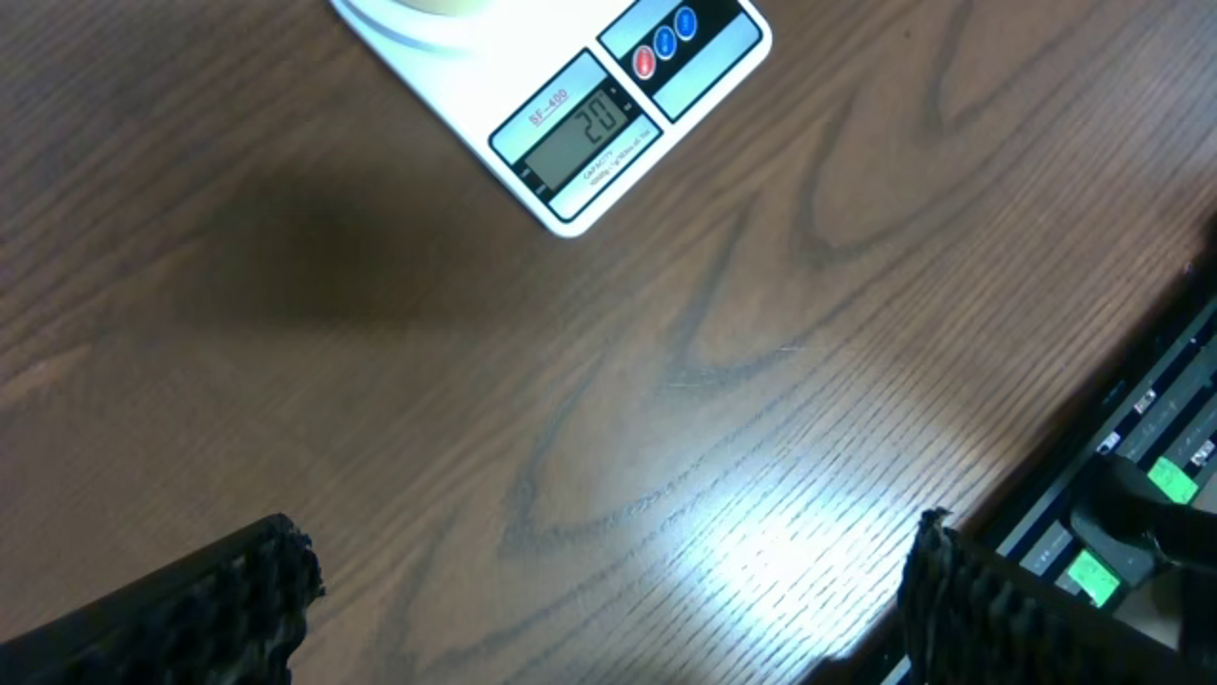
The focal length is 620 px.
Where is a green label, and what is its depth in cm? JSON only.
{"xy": [1088, 571], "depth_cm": 30.8}
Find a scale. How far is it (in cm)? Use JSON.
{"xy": [573, 84], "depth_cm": 29.6}
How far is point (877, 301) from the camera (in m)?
0.323
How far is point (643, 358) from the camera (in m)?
0.313
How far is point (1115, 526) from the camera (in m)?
0.294
